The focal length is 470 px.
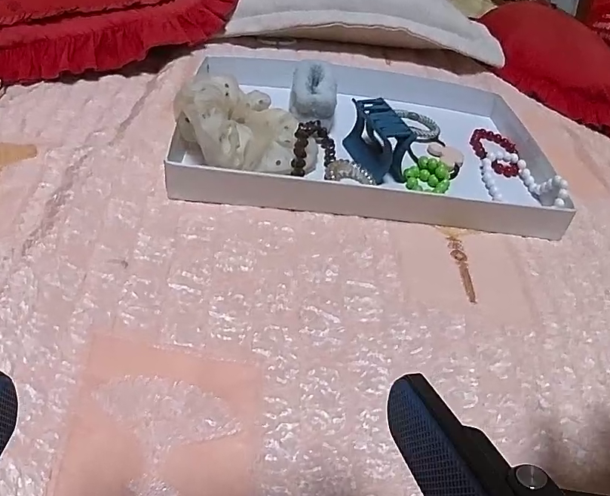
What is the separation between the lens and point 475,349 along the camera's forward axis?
0.897 feet

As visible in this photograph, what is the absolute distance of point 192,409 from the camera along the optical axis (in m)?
0.221

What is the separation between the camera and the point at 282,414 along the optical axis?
0.747 feet

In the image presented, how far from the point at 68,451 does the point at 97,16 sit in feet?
1.504

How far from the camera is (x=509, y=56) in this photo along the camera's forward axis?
608 millimetres

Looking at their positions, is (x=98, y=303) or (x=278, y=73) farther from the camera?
(x=278, y=73)

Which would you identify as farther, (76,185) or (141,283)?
(76,185)

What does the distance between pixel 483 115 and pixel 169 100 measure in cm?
35.2

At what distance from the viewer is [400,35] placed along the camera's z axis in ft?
1.825

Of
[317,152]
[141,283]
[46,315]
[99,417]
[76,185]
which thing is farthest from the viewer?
[317,152]

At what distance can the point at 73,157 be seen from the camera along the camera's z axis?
1.156 ft

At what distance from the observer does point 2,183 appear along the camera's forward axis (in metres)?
0.326

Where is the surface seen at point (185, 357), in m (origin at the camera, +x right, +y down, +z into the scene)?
(-0.064, 0.060, 0.242)

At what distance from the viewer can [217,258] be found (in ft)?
0.974

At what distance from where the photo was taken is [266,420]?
223mm

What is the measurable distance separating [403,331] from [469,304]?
0.187 feet

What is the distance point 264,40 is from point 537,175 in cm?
38.2

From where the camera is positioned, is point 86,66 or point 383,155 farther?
point 86,66

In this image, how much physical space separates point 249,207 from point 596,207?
1.160 feet

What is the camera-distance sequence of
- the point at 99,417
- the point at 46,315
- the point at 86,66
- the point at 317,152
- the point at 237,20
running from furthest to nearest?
the point at 237,20 → the point at 86,66 → the point at 317,152 → the point at 46,315 → the point at 99,417

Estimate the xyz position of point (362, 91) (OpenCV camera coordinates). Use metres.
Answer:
(0.067, -0.168, 0.486)

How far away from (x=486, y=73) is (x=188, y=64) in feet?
1.306

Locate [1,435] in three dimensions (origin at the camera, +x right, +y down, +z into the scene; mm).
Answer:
(-68, 44, 84)
